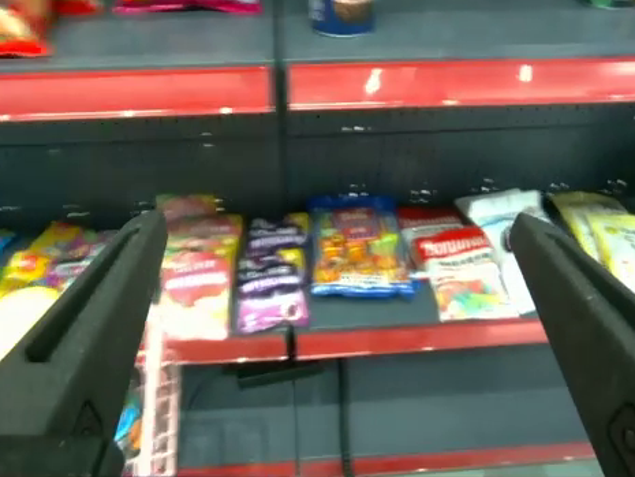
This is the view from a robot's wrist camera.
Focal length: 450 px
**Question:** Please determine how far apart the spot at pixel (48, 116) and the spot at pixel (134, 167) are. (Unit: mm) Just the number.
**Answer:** 398

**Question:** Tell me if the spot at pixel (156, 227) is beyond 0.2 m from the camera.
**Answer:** nope

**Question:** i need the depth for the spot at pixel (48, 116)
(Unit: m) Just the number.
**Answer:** 0.397

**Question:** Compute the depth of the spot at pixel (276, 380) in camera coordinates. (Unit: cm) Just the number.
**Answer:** 105.5

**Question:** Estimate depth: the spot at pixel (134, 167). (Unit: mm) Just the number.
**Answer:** 787

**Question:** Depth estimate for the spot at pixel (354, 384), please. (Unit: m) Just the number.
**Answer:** 1.052

